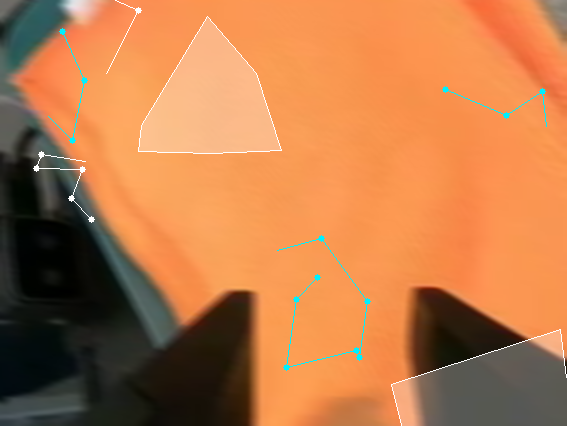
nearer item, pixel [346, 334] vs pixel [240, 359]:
Pixel [240, 359].
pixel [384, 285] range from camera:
8.4in.
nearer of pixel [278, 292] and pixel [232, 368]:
Pixel [232, 368].
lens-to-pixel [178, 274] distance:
10.1in.
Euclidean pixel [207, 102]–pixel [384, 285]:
3.7in.
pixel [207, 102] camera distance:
10.1in.
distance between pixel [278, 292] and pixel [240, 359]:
5.9in.
